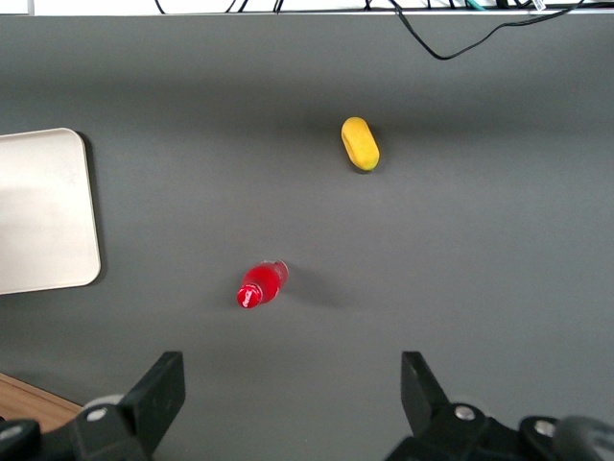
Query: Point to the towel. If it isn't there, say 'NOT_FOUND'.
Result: NOT_FOUND
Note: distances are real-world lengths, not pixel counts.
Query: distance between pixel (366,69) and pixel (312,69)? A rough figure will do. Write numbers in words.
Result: three inches
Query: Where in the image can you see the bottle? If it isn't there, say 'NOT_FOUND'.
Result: (261,284)
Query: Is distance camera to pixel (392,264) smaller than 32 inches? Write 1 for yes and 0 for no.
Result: 1
